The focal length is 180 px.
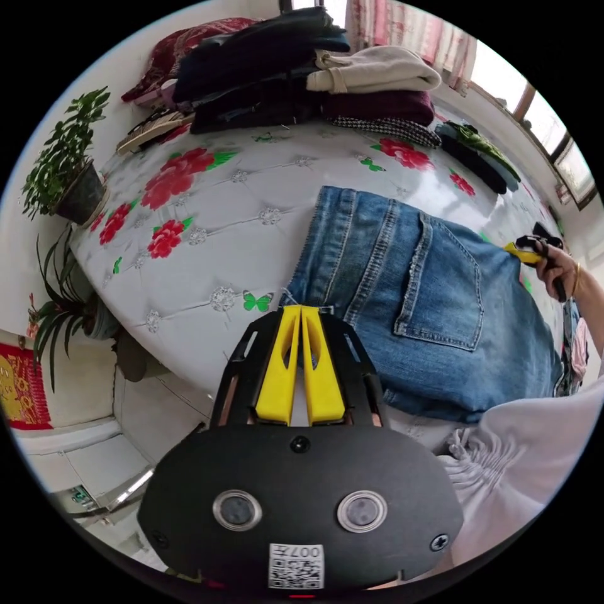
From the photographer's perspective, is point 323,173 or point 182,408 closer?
point 323,173

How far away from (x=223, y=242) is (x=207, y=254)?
0.089 ft

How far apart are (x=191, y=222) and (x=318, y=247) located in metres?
0.206

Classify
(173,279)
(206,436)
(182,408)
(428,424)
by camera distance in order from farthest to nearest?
(182,408), (173,279), (428,424), (206,436)

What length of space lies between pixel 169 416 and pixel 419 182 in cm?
159.6

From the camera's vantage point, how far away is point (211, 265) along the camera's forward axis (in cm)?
20.5

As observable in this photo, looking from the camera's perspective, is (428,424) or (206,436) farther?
(428,424)

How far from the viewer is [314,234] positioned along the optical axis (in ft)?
0.589

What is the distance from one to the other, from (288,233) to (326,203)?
61 millimetres

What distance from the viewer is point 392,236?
16.4cm

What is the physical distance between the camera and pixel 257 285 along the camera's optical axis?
19.9 centimetres

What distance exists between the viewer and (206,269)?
204 millimetres

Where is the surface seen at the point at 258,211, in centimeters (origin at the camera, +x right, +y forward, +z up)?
(-6.3, 22.3, 13.4)

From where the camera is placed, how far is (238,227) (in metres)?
0.218

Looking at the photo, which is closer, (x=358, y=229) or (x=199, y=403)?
(x=358, y=229)

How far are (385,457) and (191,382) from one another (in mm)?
226

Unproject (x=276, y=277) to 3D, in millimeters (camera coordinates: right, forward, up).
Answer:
(-32, 201, 35)

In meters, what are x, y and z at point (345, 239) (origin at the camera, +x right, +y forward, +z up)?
(0.042, 0.171, 0.069)

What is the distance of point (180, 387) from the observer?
0.901m

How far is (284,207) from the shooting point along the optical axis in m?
0.223

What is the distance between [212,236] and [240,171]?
141 millimetres

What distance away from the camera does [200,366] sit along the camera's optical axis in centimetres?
18.0

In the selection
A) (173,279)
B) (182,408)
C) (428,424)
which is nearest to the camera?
(428,424)
